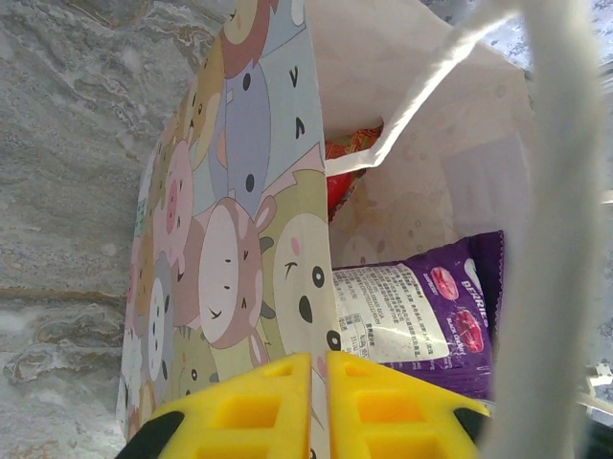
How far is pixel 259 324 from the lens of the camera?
0.119 meters

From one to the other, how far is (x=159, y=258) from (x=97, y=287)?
0.449 feet

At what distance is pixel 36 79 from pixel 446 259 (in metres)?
0.333

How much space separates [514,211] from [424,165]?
5.6 centimetres

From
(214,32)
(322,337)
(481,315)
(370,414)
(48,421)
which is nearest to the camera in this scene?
(370,414)

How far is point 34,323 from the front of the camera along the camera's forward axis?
0.275 meters

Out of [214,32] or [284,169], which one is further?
[214,32]

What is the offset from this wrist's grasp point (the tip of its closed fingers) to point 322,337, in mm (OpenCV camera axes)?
(2, -8, 3)

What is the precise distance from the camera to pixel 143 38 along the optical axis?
0.342 m

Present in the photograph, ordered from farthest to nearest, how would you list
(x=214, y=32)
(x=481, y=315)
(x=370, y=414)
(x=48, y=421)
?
1. (x=214, y=32)
2. (x=48, y=421)
3. (x=481, y=315)
4. (x=370, y=414)

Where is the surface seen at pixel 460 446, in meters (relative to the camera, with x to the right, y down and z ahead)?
(0.021, 0.031, 0.053)

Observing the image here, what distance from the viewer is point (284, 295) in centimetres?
10.9

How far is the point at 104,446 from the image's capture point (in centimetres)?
28.9

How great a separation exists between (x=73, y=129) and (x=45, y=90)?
35mm

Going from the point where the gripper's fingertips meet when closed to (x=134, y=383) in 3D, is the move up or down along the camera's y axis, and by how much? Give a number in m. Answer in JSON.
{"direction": "down", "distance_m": 0.064}

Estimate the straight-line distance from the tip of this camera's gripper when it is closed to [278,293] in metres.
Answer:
0.027

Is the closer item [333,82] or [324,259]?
[324,259]

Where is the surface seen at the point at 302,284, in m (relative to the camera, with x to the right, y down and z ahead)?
(-0.002, 0.015, 0.103)

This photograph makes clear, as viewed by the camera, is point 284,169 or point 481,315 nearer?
point 284,169

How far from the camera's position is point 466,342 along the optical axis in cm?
15.0

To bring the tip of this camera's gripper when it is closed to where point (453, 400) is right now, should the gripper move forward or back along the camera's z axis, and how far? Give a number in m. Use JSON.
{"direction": "back", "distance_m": 0.028}

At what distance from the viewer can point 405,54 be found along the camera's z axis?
0.514ft

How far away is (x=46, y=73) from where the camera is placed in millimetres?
299

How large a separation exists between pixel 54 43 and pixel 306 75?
1.009ft

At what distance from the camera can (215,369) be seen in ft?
0.459

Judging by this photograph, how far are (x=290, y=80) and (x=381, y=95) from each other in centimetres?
8.6

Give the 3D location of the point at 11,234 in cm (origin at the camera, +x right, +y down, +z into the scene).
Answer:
(-22.2, 0.3, 27.4)
